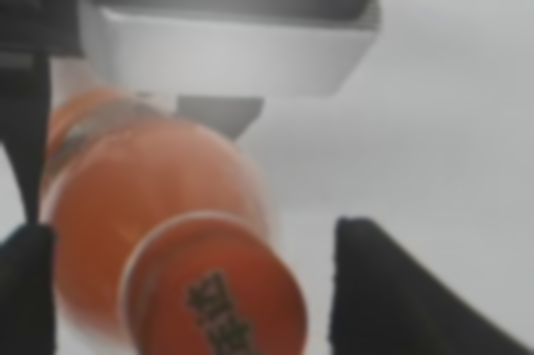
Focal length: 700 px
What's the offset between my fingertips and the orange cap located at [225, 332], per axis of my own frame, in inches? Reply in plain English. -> Go 0.2 in to the right, 0.2 in down and 0.4 in back.
